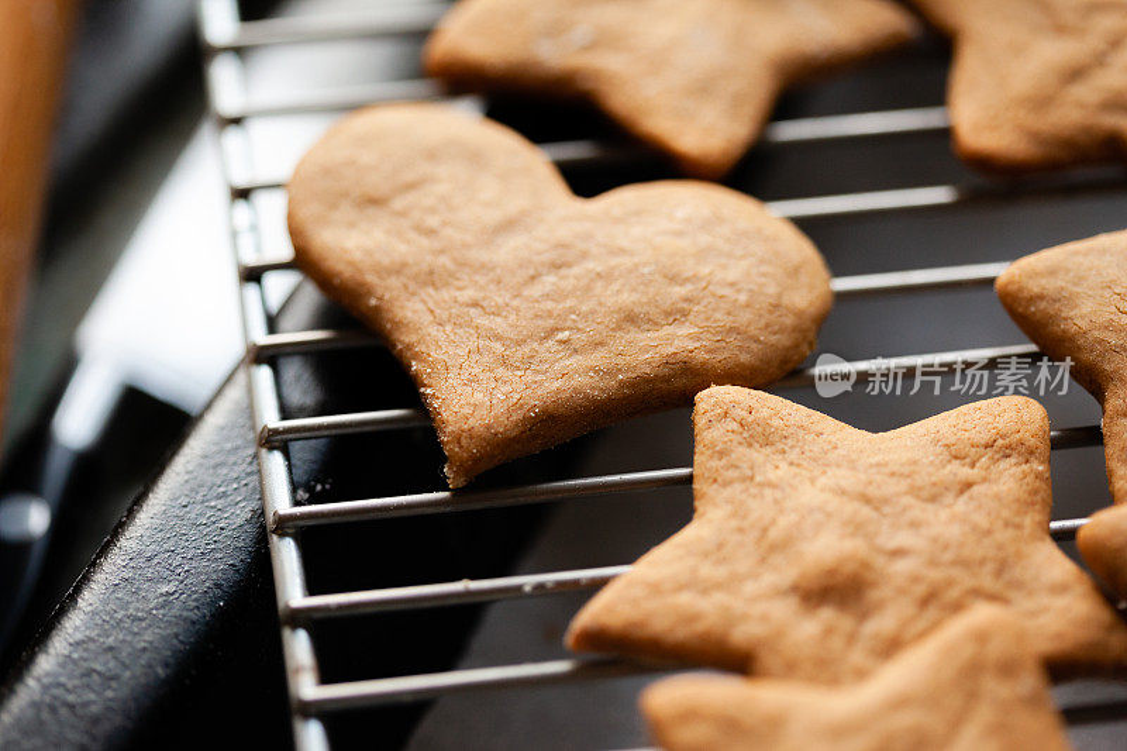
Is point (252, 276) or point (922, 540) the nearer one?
point (922, 540)
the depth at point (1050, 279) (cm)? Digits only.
22.3
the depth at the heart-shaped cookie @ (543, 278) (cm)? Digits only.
22.4
